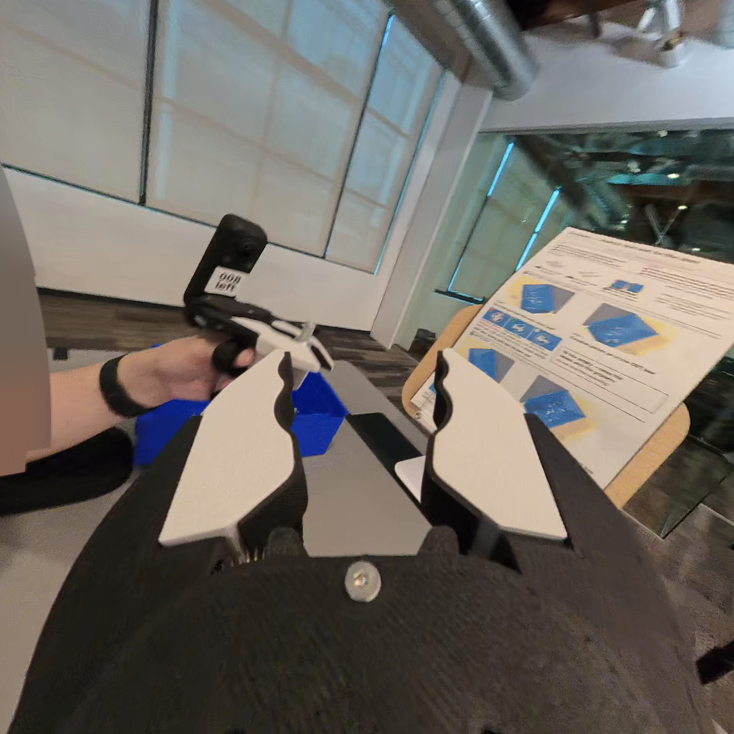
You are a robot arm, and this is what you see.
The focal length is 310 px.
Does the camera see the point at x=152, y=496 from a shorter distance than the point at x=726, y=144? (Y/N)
Y
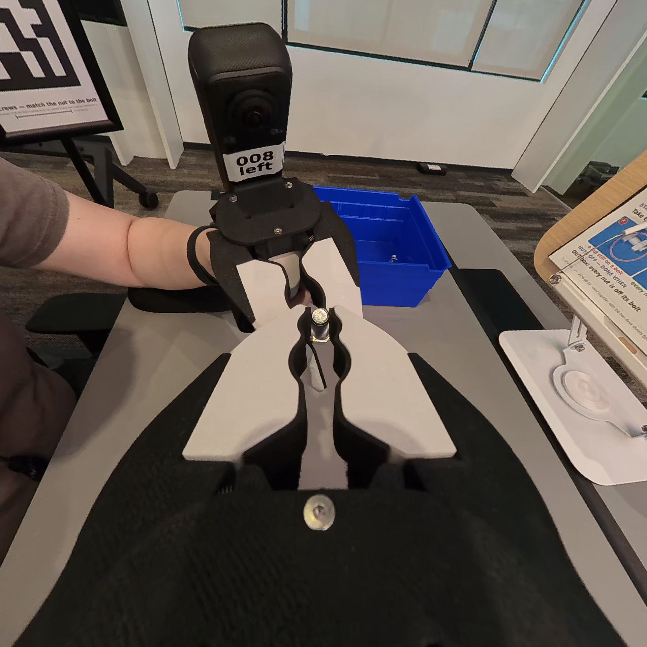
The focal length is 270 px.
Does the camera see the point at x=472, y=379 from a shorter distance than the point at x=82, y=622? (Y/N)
N
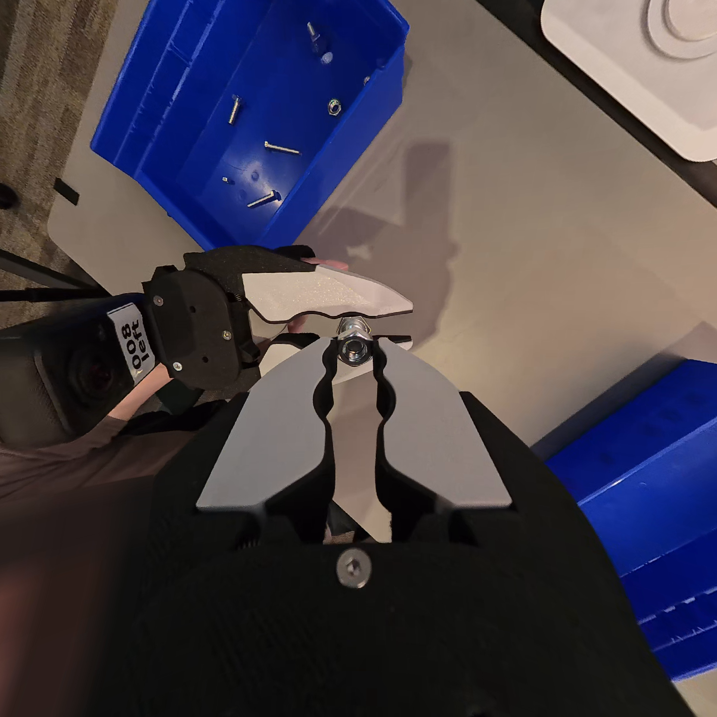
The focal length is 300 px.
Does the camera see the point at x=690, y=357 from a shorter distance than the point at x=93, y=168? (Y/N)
Y
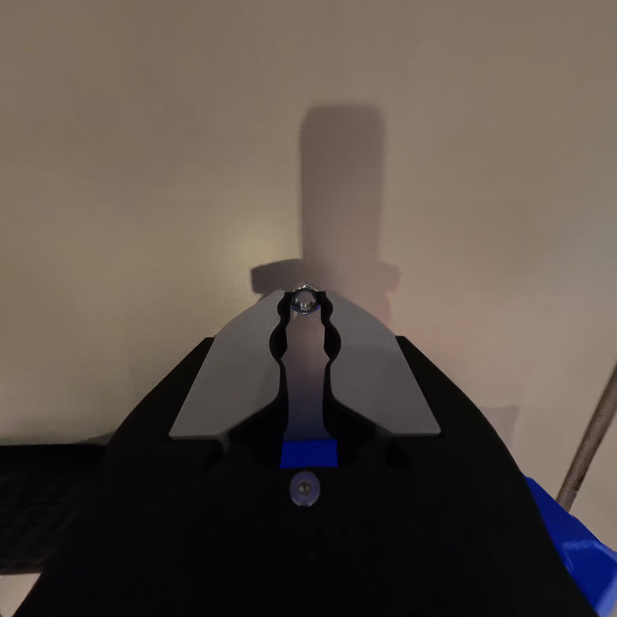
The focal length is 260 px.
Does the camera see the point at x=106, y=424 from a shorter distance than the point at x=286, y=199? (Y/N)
N
